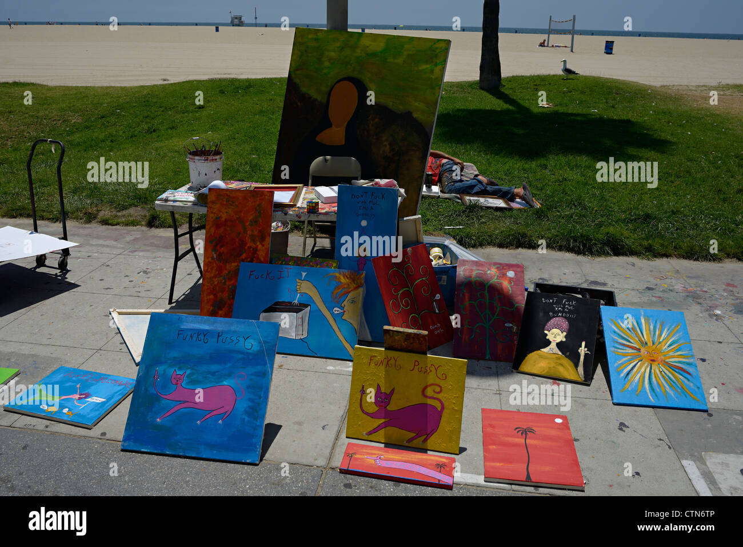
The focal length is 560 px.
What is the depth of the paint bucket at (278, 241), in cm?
610.9
